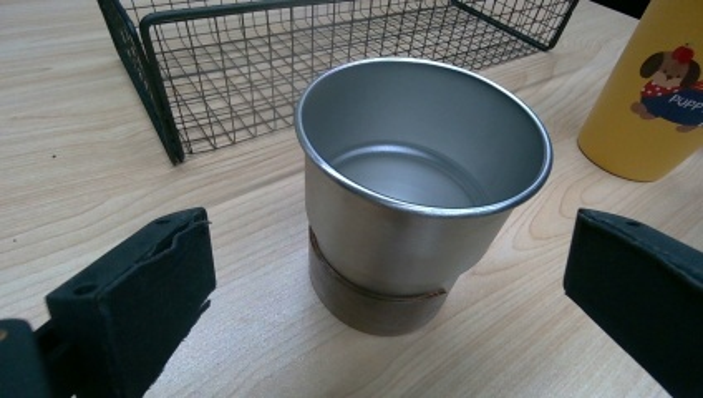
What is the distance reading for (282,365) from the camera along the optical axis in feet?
0.462

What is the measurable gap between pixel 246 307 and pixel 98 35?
286mm

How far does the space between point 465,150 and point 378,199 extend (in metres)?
0.075

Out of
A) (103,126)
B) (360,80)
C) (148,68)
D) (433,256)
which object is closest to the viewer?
(433,256)

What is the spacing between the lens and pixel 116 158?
20.5 cm

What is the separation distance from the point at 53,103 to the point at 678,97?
14.57 inches

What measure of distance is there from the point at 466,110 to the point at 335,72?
0.053 m

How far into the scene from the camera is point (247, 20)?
1.133 ft

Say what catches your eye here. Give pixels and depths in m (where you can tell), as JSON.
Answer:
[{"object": "yellow cup", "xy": [647, 92], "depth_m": 0.200}, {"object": "black wire basket", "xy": [249, 57]}, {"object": "empty silver metal cup", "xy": [415, 191], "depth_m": 0.153}]

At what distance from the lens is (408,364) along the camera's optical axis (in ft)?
0.478

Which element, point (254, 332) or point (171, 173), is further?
point (171, 173)

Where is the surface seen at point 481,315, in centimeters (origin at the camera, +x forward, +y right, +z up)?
(16.3, 5.9, -5.3)

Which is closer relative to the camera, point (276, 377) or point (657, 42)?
point (276, 377)

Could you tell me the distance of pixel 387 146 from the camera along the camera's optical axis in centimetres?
15.9

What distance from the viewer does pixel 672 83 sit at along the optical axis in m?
0.189

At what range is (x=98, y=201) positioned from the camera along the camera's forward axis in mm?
184

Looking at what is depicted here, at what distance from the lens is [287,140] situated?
230mm

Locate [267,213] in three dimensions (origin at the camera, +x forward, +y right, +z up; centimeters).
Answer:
(19.0, -4.4, -0.7)
